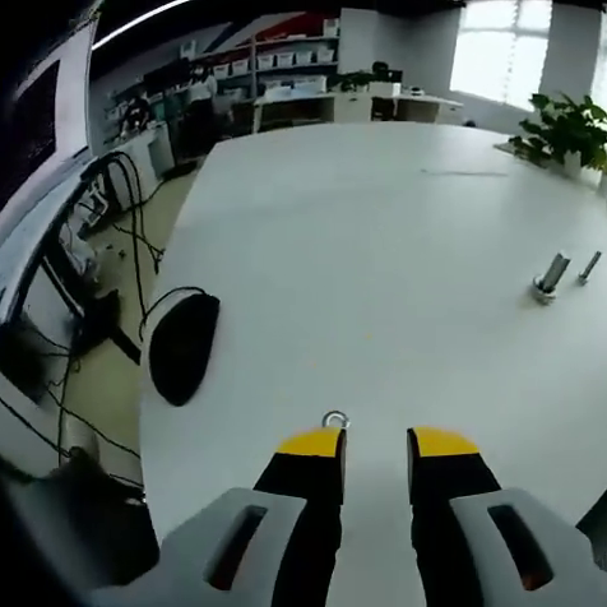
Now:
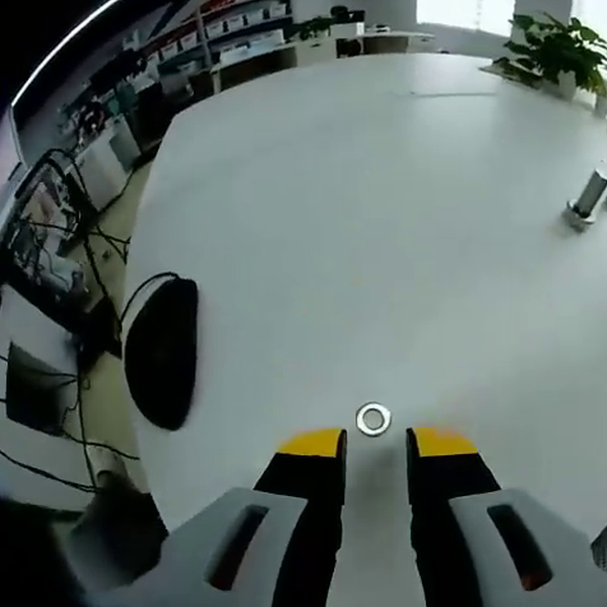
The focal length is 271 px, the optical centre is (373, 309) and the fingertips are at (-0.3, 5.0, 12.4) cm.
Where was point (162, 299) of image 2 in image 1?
[187, 307]
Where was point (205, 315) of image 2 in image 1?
[222, 329]
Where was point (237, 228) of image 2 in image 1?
[260, 265]
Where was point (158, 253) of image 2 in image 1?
[189, 269]
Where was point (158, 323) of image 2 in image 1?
[183, 325]
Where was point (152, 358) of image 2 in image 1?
[172, 352]
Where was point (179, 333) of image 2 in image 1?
[198, 337]
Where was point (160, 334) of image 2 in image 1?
[183, 334]
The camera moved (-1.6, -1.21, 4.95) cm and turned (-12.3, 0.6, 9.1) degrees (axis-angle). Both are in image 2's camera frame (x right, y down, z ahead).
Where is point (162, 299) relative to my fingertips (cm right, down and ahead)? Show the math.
Match in image 1: (187, 307)
Lens distortion: too large to triangulate
Depth ~ 16.3 cm
Right of the camera ~ -16.4 cm
Down from the camera ~ -0.8 cm
Offset = (right, down, depth) - fingertips = (-16.4, -0.8, 16.3) - (-0.3, 5.0, 12.4) = (-16.1, -5.8, 3.9) cm
Would the fingertips close on that exact spot? no
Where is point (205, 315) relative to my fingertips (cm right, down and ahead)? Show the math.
Match in image 1: (222, 329)
Lens distortion: too large to triangulate
Depth ~ 17.7 cm
Right of the camera ~ -12.8 cm
Down from the camera ~ 0.5 cm
Offset = (right, down, depth) - fingertips = (-12.8, 0.5, 17.7) - (-0.3, 5.0, 12.4) = (-12.5, -4.5, 5.3) cm
Would the fingertips close on that exact spot? no
